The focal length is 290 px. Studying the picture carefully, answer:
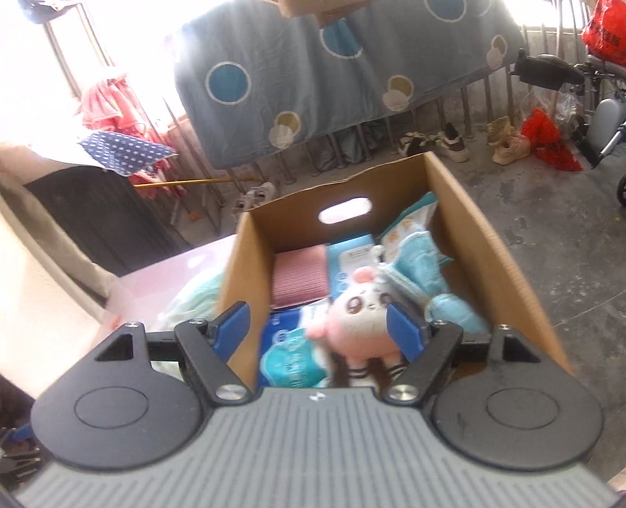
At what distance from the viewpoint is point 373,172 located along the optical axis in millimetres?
404

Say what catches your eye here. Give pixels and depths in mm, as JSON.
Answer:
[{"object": "pink cloth", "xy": [299, 278], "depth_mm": 410}, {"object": "cardboard box", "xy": [481, 250], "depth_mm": 254}, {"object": "pink plush toy", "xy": [364, 313], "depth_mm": 278}, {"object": "red bag", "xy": [552, 139], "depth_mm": 917}, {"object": "light blue cloth", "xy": [423, 270], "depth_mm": 283}]

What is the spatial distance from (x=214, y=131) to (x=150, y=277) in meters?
0.96

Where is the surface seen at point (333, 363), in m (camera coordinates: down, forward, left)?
(0.130, 0.286, -0.016)

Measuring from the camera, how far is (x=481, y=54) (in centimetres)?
104.2

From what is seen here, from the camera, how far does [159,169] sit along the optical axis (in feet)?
4.88

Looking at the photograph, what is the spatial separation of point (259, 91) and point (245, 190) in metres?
0.62

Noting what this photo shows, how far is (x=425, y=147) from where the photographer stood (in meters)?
1.28

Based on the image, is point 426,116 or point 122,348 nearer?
point 122,348

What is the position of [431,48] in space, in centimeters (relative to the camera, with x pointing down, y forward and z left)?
(-87.4, 106.1, -51.7)

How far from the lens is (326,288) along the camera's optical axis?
1.289 ft

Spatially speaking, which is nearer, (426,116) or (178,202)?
(426,116)

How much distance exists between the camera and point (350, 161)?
153.5cm

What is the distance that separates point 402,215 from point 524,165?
3.598 feet

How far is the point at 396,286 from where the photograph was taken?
28.7 cm

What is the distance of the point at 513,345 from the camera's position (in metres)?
0.07

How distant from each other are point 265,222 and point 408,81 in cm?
113.5

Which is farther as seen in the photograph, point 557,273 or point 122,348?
point 557,273
